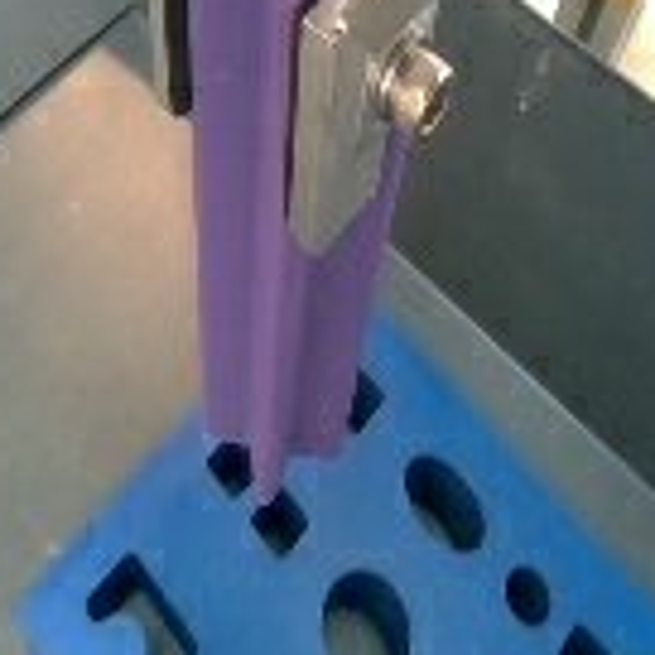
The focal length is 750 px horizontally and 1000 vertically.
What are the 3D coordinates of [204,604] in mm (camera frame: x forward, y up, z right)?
(361, -100, -60)

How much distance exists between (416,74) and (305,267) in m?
0.06

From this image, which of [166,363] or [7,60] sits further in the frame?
[7,60]

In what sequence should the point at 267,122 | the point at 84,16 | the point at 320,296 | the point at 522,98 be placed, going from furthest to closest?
the point at 84,16 → the point at 522,98 → the point at 320,296 → the point at 267,122

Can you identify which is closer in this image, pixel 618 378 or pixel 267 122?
pixel 267 122

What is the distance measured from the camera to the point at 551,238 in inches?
17.99

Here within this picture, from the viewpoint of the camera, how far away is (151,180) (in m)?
0.52

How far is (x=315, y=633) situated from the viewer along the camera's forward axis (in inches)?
14.37

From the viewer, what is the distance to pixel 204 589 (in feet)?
1.20

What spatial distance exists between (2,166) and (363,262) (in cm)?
41.6

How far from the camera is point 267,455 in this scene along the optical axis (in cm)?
21.0

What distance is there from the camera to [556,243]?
1.498 feet

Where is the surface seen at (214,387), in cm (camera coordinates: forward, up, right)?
(20.0, -1.2, -3.1)

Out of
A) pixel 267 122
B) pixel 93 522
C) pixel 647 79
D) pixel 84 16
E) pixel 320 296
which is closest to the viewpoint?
pixel 267 122

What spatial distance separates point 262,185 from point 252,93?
0.02 m

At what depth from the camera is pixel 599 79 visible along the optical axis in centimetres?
40.9

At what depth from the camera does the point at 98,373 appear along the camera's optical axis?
1.490ft

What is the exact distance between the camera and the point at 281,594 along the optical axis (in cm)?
37.0

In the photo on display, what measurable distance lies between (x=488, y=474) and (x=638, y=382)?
110mm

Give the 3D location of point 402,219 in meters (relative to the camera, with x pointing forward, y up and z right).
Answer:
(0.515, 0.055, 0.049)

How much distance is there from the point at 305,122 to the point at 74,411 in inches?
14.12

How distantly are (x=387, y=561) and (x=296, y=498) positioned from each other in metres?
0.05

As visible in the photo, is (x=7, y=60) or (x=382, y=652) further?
(x=7, y=60)
